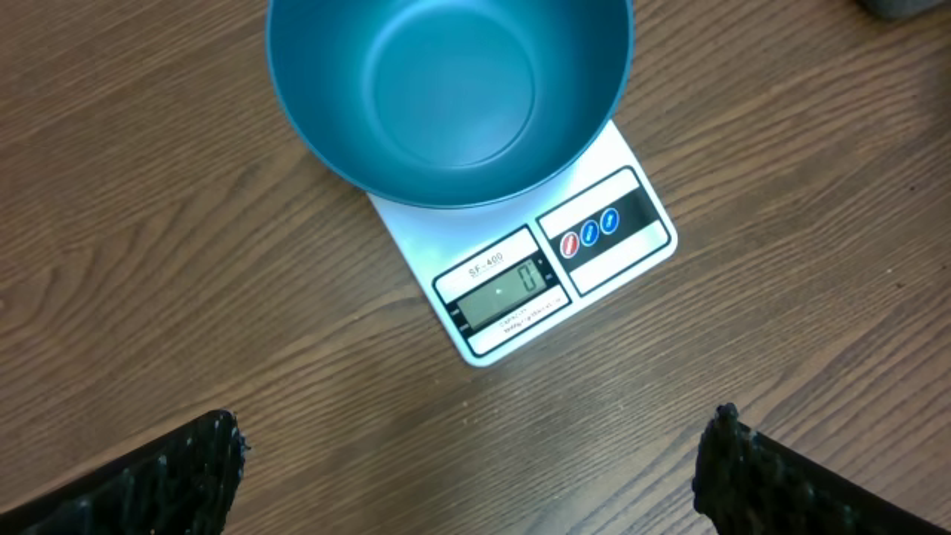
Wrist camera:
Is the white scale at x=520, y=259 at a distance of less than 10 in from the tips of the gripper fingers? Return JSON.

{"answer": true}

Is the blue bowl at x=450, y=95 less than 6.2 in from the gripper's fingertips? Return JSON.

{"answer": false}

